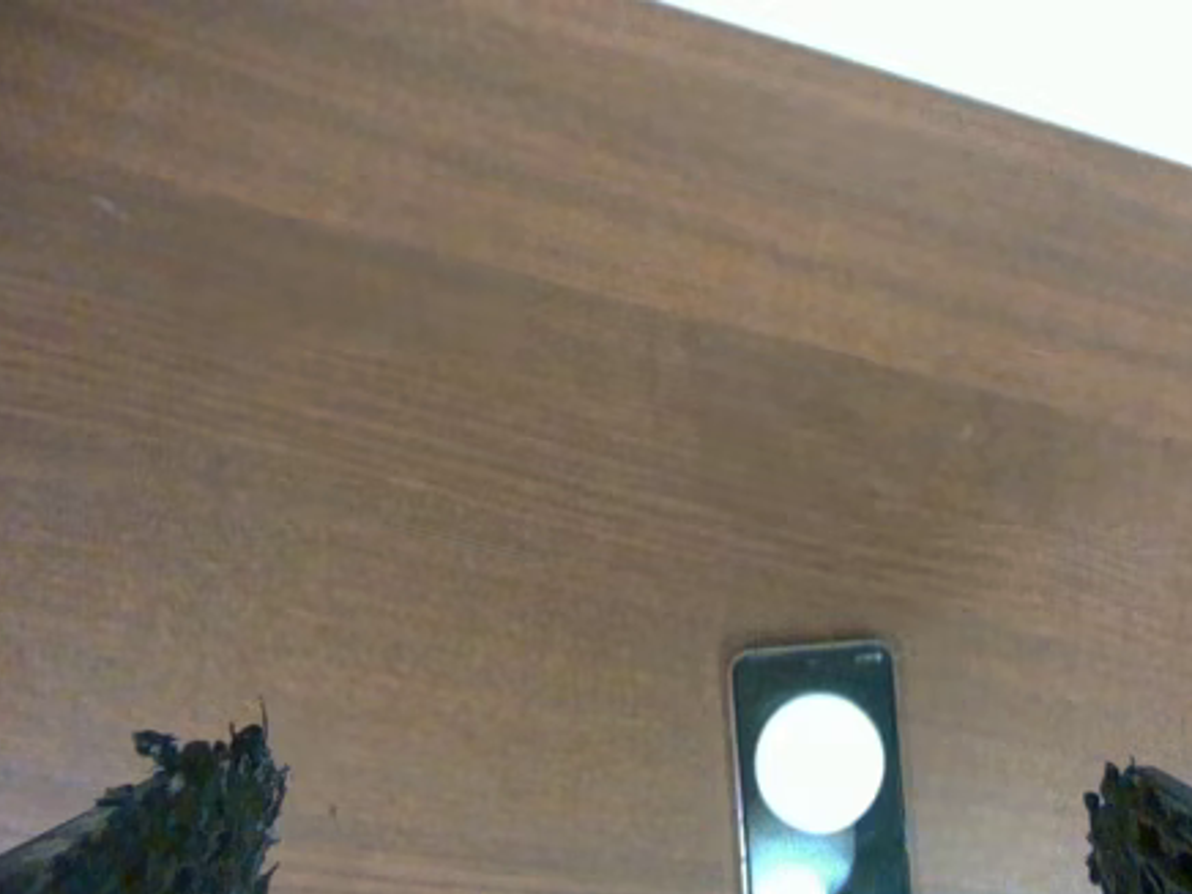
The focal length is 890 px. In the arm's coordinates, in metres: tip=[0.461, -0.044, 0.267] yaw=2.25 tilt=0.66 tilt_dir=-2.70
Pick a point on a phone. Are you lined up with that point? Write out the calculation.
Phone: pixel (813, 693)
Spot straight below the gripper: (576, 693)
Error right in the image ≈ 0.099 m
Error up in the image ≈ 0.001 m
Image right, in the arm's axes = (cos(yaw), sin(yaw)) = (cos(2.25), sin(2.25)) = (-0.628, 0.778)
Image up, in the arm's axes = (-sin(yaw), cos(yaw)) = (-0.778, -0.628)
Move = error right × image right + error up × image up = 0.099 × (-0.628, 0.778) + 0.001 × (-0.778, -0.628) = (-0.063, 0.076) m
Goal = tip + move = (0.461, -0.044) + (-0.063, 0.076) = (0.398, 0.032) m
Length of the move = √((-0.063)² + 0.076²) = 0.099 m
Lined up (within 0.02 m)? 0.099 ≥ 0.02, so no
